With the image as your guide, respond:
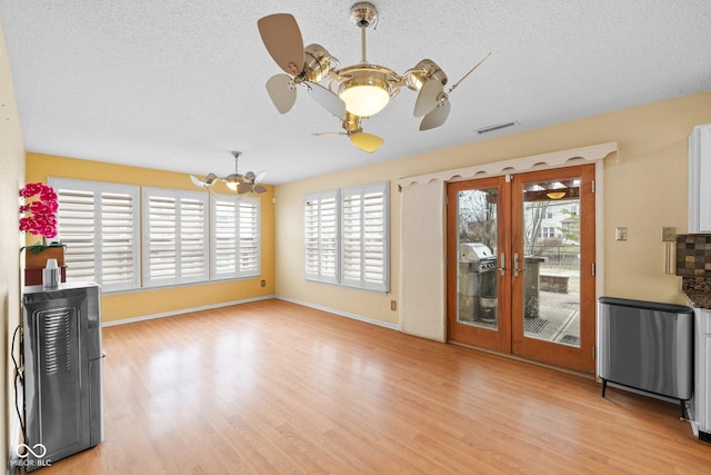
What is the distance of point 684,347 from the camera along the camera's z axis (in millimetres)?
2330

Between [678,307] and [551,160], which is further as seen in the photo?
[551,160]

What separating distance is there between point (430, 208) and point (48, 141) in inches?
180

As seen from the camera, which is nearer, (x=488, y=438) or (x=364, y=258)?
(x=488, y=438)

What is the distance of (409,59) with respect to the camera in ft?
6.73

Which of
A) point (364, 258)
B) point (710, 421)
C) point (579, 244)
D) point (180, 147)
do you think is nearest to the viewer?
point (710, 421)

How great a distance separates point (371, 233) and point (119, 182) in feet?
12.6

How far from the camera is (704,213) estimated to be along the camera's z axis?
227 centimetres

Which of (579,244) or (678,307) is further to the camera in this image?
(579,244)

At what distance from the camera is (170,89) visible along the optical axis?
8.00ft

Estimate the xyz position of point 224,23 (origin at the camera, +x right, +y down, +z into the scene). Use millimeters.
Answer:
(-687, -1123, 1706)

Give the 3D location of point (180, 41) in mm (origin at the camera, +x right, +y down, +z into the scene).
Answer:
(-998, -1116, 1849)

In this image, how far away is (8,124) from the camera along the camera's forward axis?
75.1 inches

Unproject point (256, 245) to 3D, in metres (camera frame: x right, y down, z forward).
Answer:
(-2.01, 0.16, 6.55)

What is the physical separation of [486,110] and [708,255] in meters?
2.02

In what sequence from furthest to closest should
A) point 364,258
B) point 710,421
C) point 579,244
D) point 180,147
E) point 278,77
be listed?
point 364,258, point 180,147, point 579,244, point 710,421, point 278,77

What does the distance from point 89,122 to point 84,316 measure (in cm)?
212

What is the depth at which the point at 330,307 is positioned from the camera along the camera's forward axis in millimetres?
5695

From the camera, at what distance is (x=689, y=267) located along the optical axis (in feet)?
8.33

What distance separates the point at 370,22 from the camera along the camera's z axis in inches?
64.5

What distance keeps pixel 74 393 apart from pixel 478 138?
4.11 metres

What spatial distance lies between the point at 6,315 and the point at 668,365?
4310 millimetres

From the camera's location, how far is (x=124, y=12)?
1614 millimetres
